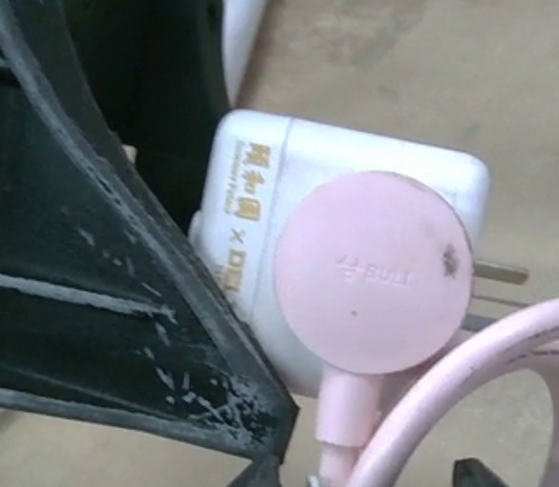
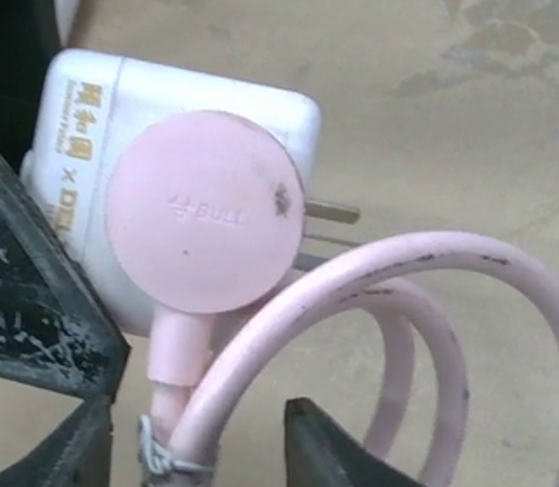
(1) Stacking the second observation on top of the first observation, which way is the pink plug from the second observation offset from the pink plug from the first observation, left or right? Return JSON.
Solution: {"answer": "left"}
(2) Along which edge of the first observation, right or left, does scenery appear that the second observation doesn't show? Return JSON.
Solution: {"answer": "left"}
